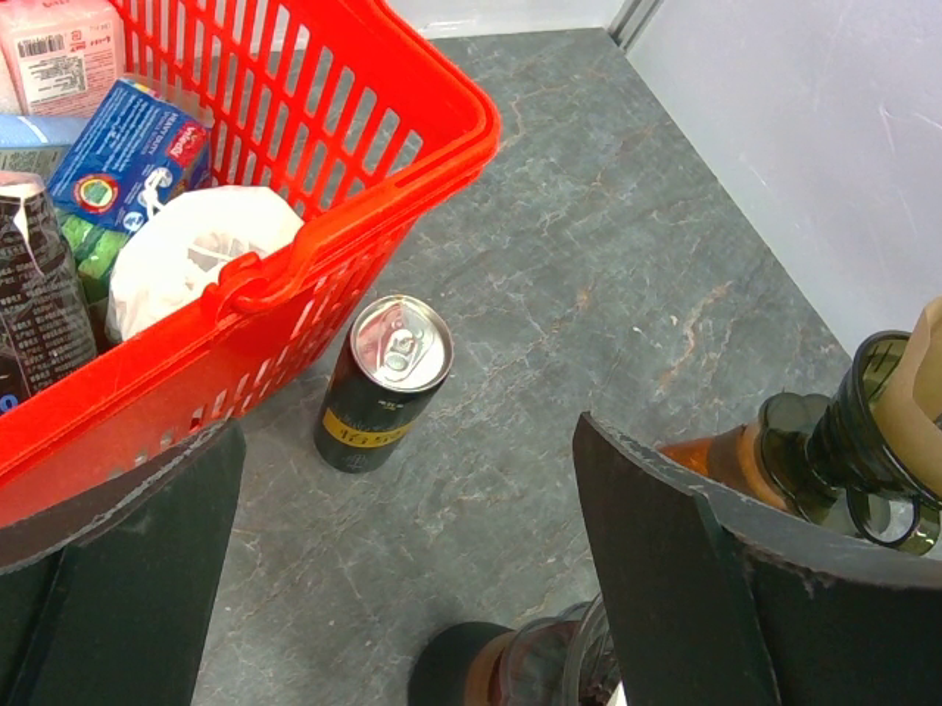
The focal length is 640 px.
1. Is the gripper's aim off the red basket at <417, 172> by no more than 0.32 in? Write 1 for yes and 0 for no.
0
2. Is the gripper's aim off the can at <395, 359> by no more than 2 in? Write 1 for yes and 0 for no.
0
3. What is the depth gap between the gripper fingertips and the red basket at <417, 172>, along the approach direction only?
Along where the gripper points, the separation between its tips and the red basket at <417, 172> is 5.2 in.
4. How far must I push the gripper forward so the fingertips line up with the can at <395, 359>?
The forward offset of the can at <395, 359> from the gripper's fingertips along the tool axis is 4.7 in.
